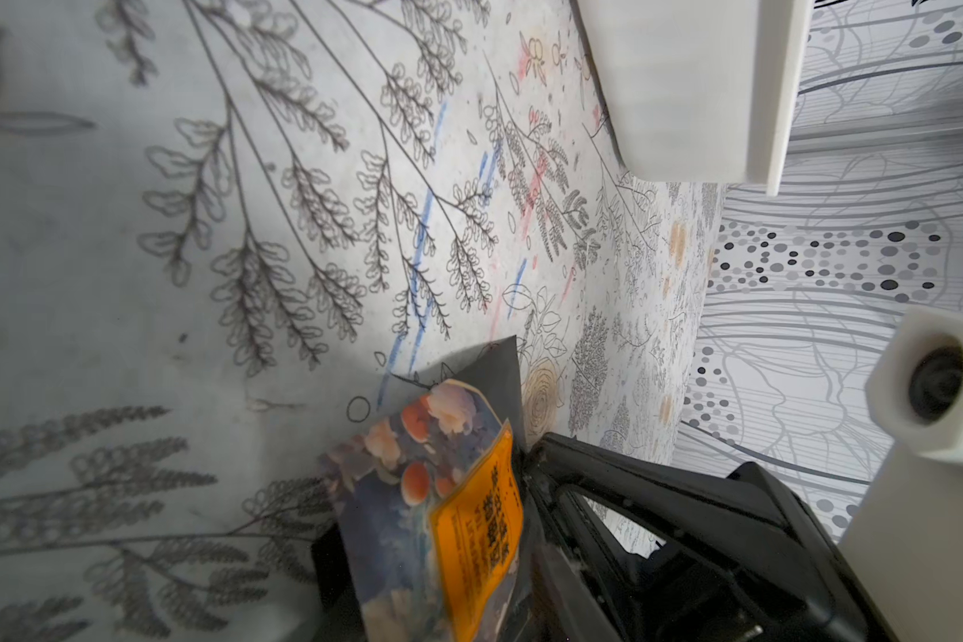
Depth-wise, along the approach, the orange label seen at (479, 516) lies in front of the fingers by 7 mm.
